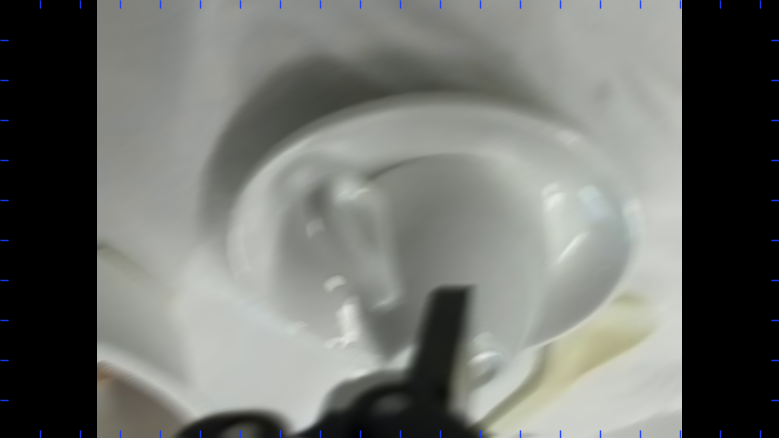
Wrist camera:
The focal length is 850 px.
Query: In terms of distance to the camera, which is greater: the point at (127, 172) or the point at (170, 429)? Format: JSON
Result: {"result": "point at (170, 429)"}
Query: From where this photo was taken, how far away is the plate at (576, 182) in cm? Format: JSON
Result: {"result_cm": 24.0}
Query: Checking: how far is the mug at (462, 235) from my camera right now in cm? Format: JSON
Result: {"result_cm": 22.6}
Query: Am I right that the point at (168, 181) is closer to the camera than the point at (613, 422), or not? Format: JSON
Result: {"result": true}
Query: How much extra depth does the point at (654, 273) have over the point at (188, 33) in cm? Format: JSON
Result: {"result_cm": 6.5}
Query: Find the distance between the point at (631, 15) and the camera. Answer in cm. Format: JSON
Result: {"result_cm": 20.9}
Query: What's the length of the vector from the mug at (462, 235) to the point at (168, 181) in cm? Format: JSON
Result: {"result_cm": 8.7}
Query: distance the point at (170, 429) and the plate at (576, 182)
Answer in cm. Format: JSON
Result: {"result_cm": 17.0}
